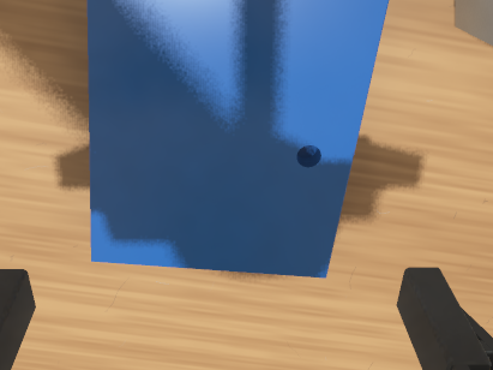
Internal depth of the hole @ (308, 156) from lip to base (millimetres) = 8 mm
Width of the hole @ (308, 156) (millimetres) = 9 mm
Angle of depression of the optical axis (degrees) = 61 degrees
